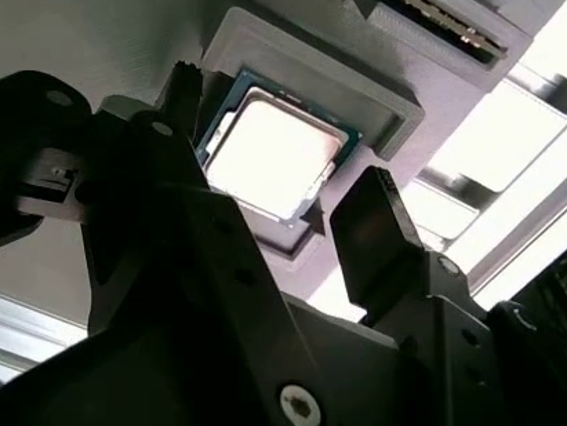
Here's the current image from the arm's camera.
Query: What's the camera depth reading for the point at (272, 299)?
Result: 8.0 centimetres
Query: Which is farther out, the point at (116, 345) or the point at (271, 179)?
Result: The point at (271, 179)
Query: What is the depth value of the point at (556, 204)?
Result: 18.9 centimetres
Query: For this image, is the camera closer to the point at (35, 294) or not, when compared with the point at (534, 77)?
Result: No
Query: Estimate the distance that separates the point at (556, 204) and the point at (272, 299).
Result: 14.3 centimetres
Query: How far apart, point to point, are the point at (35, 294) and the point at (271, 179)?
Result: 10.3 centimetres
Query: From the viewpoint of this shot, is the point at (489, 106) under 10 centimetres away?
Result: No
